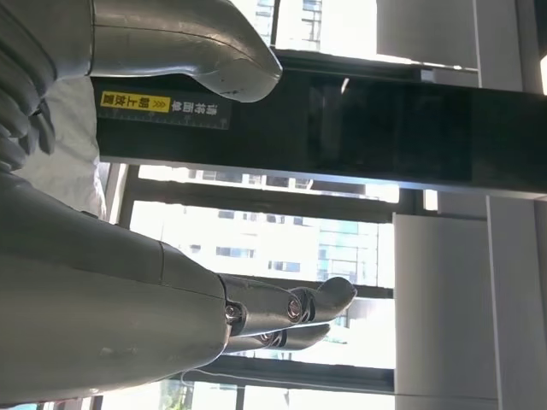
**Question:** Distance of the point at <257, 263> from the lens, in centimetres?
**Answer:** 223.3 centimetres.

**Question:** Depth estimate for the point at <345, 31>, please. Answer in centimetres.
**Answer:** 217.6 centimetres.

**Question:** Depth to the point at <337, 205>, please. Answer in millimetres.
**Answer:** 2182 millimetres.

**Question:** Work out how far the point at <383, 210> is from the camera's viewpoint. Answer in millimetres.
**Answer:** 2119 millimetres.

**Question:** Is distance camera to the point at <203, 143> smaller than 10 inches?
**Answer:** No.

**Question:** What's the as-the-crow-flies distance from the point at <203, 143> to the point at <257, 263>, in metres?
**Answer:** 1.837 metres.

